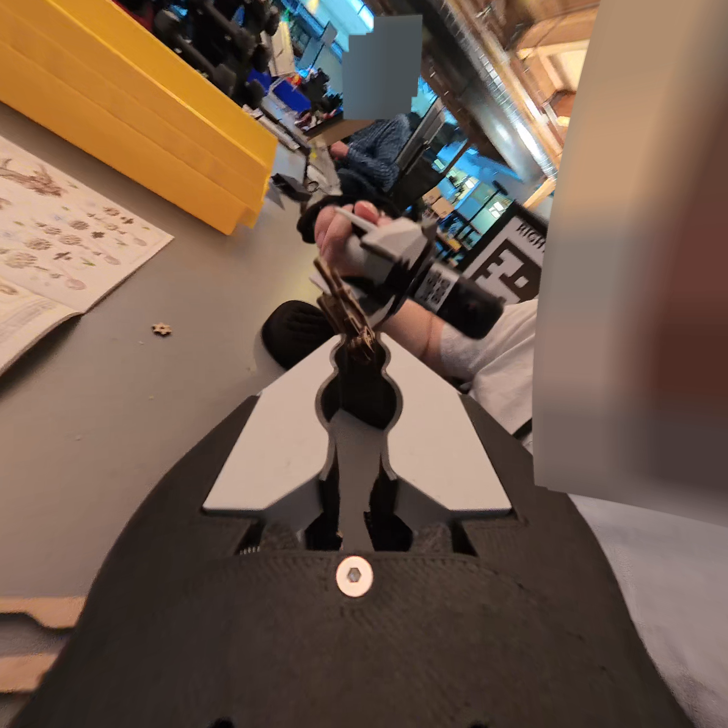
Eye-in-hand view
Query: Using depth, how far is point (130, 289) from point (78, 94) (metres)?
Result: 0.214 metres
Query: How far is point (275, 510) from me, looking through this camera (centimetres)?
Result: 6.5 centimetres
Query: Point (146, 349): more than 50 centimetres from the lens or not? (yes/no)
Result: No
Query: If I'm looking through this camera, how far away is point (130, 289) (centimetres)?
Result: 24.1 centimetres
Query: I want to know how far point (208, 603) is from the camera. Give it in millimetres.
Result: 47 millimetres
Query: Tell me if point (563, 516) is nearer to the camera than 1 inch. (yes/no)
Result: No
